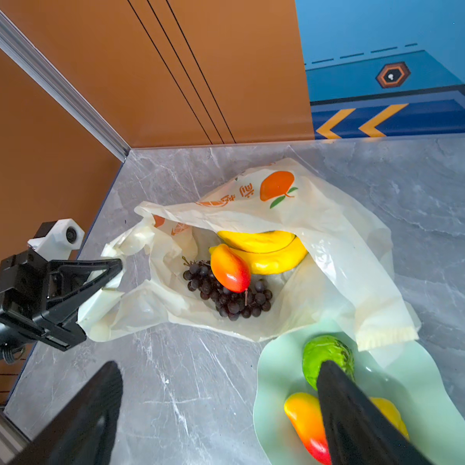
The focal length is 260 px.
How far is it from the fingertips to the pale green dish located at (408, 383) in cm? A rough figure will do. Format: JSON
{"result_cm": 35}
from the fingertips, is the bumpy green fruit under 20 cm away
Format: JSON
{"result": false}
